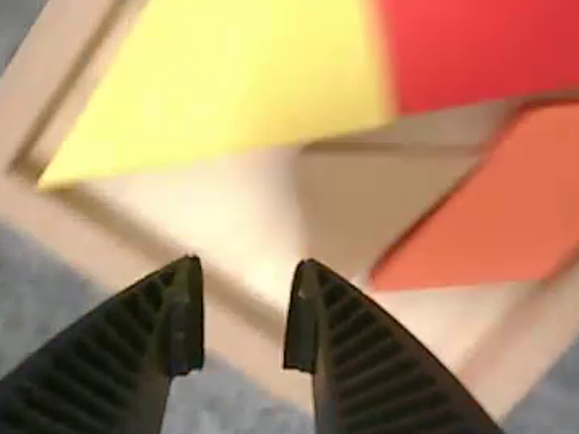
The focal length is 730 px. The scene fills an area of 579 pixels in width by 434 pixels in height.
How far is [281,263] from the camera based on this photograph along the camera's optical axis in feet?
0.510

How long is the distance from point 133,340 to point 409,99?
6.9cm

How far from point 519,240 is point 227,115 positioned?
0.207 feet

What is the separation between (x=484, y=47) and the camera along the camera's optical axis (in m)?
0.136

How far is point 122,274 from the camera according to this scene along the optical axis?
15.0 centimetres

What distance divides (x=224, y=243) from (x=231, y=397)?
0.036 meters

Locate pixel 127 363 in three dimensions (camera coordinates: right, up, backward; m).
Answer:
(-0.023, -0.021, -0.103)

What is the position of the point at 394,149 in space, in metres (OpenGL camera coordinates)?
(0.021, 0.014, -0.148)

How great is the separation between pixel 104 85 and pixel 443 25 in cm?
6.5

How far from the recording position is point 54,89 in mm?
141

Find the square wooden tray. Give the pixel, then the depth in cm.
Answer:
(83, 21), 13.9 cm

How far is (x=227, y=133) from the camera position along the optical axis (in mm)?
142

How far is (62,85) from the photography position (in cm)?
14.2

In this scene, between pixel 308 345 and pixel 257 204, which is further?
pixel 257 204

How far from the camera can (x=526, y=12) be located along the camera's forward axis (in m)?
0.134

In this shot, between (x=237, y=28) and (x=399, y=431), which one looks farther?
(x=237, y=28)

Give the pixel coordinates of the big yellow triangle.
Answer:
(245, 21)

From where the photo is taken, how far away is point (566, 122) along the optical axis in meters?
0.140

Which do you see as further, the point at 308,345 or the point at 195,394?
the point at 195,394
